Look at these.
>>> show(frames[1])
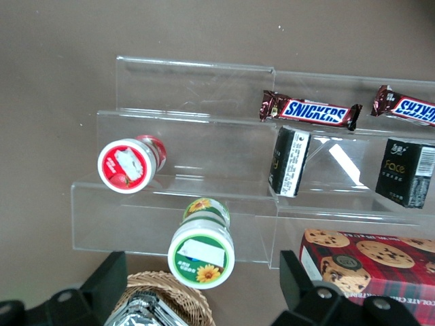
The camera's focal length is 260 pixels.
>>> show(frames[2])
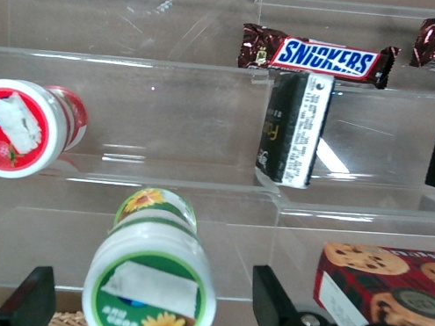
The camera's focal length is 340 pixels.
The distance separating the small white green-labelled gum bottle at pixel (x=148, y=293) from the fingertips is 0.9 inches.
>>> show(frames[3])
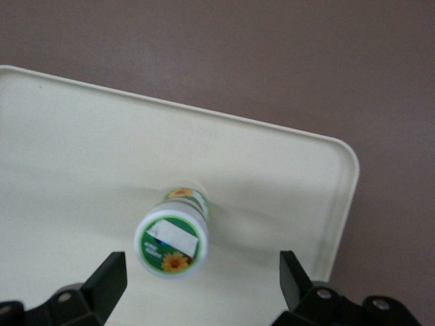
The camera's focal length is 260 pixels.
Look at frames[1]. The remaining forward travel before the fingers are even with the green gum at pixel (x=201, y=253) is 2.0 inches.
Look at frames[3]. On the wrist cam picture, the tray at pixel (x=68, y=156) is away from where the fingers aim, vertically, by 1.8 inches up.
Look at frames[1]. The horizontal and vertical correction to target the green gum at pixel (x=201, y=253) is 0.2 inches to the left and 1.0 inches down.
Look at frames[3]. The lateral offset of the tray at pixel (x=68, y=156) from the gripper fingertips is 5.8 inches to the left.
